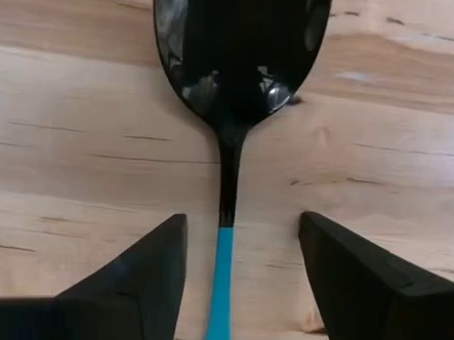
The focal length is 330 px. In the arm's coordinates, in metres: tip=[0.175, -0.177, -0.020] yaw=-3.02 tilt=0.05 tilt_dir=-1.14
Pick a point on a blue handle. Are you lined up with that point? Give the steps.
Blue handle: at (221, 281)
Where the gripper would land: (245, 223)
Offset right in the picture: about -0.008 m
Offset up in the picture: about -0.020 m
Picture right, in the arm's axes = (cos(yaw), sin(yaw)) = (cos(-3.02), sin(-3.02)) = (-0.993, -0.121)
Picture up, in the arm's axes = (-sin(yaw), cos(yaw)) = (0.121, -0.993)
Move = offset right * picture right + offset up * picture up = -0.008 * (-0.993, -0.121) + (-0.020) * (0.121, -0.993) = (0.006, 0.021) m
Goal = tip + move = (0.175, -0.177) + (0.006, 0.021) = (0.181, -0.156) m
Distance to move = sqrt(0.006^2 + 0.021^2) = 0.022 m
Lined up (within 0.02 m)? 0.022 >= 0.02, so no
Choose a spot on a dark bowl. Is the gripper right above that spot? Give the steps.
Dark bowl: at (243, 45)
Where the gripper would land: (245, 223)
Offset right in the picture: about -0.002 m
Offset up in the picture: about 0.055 m
Picture right, in the arm's axes = (cos(yaw), sin(yaw)) = (cos(-3.02), sin(-3.02)) = (-0.993, -0.121)
Picture up, in the arm's axes = (-sin(yaw), cos(yaw)) = (0.121, -0.993)
Move = offset right * picture right + offset up * picture up = -0.002 * (-0.993, -0.121) + 0.055 * (0.121, -0.993) = (0.009, -0.054) m
Goal = tip + move = (0.175, -0.177) + (0.009, -0.054) = (0.184, -0.231) m
Distance to move = sqrt(0.009^2 + (-0.054)^2) = 0.055 m
Lined up (within 0.02 m)? 0.055 >= 0.02, so no
